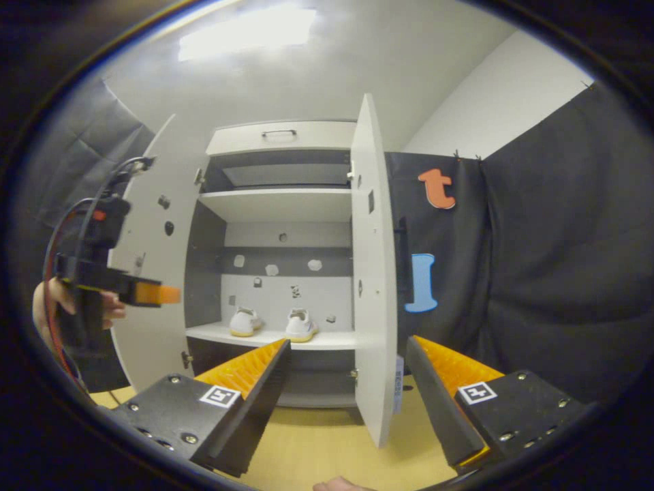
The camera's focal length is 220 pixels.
I'm trying to figure out if pixel column 430, row 121 or pixel column 203, row 152 is closer to the camera. Which?
Answer: pixel column 203, row 152
Check whether pixel column 375, row 359 lies at a greater depth than pixel column 332, row 136. (yes/no)
Answer: no
camera to pixel column 315, row 240 distance pls
Give it in centimeters.
Answer: 83.5 cm
Quick one: depth of pixel column 340, row 85, in centimeters?
Answer: 147.8 cm
distance camera pixel column 266, row 198
Give it in centimeters.
Answer: 64.0 cm
Next, the distance between pixel column 375, row 359 and pixel column 340, row 85. Give it in centimeters.
Answer: 220.6 cm
